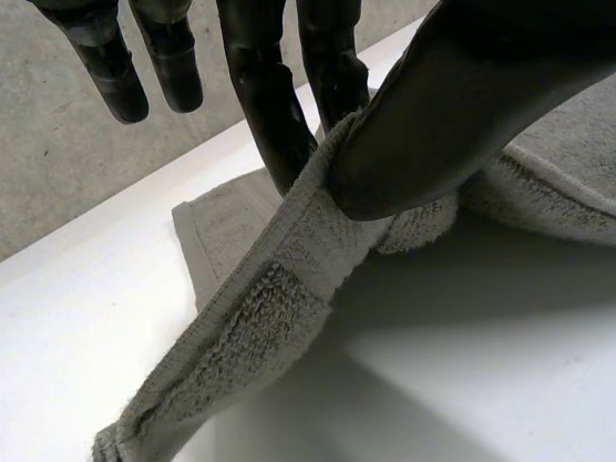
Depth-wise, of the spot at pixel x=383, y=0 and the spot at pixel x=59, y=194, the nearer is the spot at pixel x=59, y=194.
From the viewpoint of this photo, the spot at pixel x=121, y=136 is 67 cm away.
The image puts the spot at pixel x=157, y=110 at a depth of 70 cm.
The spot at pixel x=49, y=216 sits 64 cm from the camera.
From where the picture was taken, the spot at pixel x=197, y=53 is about 71 cm away.
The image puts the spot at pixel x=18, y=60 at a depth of 59 cm.
